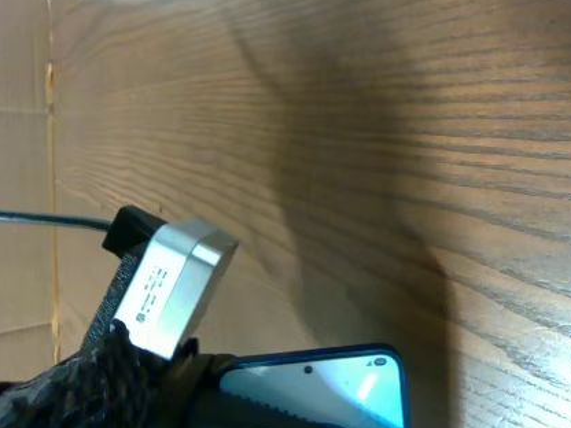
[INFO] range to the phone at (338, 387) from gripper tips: 9.1 cm
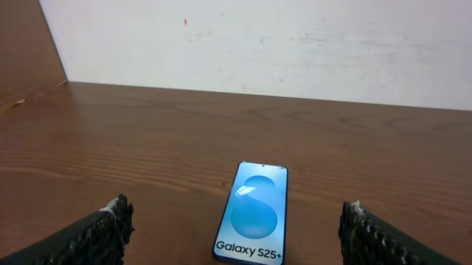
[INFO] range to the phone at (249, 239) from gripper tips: 18.5 cm
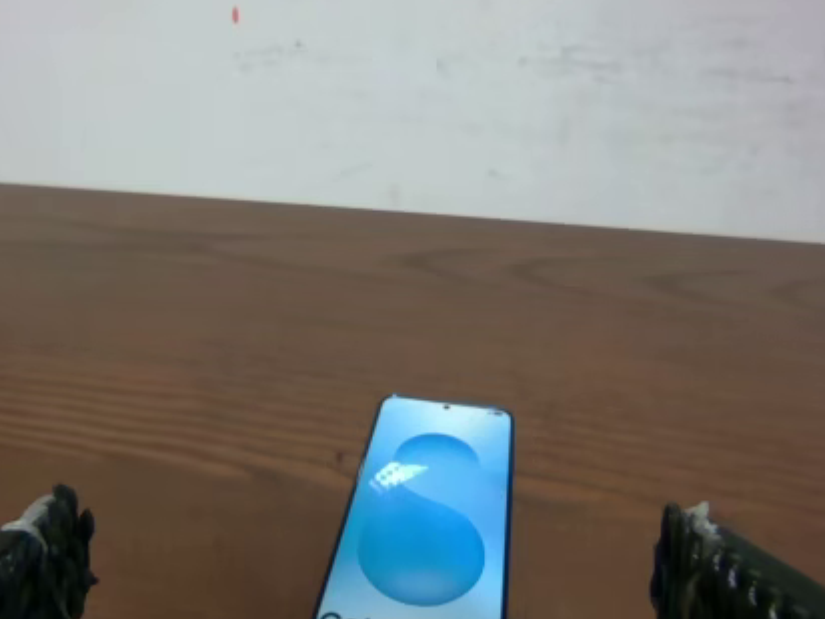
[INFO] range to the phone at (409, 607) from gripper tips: 18.5 cm
